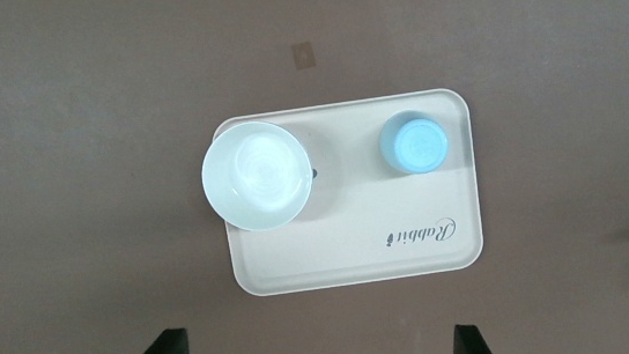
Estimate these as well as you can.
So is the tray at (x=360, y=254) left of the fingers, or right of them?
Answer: Right.
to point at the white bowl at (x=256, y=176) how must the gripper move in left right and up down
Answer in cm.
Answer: Left: 10.2 centimeters, up: 1.8 centimeters.
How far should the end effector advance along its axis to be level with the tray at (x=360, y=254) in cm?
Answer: ~38.2 centimeters.
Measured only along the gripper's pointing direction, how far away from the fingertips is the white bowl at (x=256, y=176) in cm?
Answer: ~36.4 centimeters.
